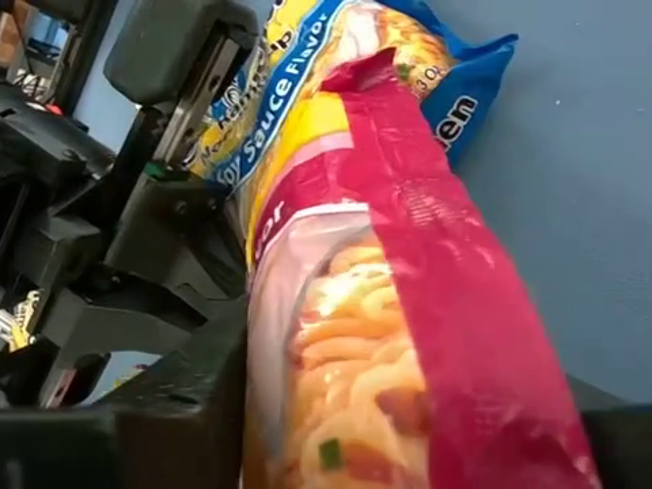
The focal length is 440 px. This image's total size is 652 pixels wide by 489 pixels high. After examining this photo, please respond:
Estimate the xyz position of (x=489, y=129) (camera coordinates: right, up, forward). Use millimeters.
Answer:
(51, 36, 143)

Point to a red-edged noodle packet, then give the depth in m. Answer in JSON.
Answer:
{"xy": [408, 313], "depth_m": 0.064}

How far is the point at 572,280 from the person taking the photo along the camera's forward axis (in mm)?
119

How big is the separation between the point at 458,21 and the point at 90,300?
0.524 feet

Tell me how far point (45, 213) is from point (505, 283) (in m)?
0.13

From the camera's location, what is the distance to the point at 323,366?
0.212 ft

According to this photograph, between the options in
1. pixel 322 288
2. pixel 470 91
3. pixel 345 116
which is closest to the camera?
pixel 322 288

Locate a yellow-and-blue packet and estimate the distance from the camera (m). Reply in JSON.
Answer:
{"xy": [408, 68], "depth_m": 0.122}

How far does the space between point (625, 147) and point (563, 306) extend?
0.04 metres

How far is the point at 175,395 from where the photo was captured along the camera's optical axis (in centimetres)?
5.9

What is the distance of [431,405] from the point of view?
5.7cm

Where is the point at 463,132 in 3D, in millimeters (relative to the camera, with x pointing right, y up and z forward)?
(40, 33, 132)

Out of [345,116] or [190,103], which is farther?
[190,103]

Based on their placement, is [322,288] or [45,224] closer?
[322,288]

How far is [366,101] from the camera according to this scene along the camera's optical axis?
4.10 inches

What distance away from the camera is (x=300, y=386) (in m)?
0.07

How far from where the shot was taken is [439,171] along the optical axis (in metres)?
0.08

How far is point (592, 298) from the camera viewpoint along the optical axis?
115mm

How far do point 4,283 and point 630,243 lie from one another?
178mm
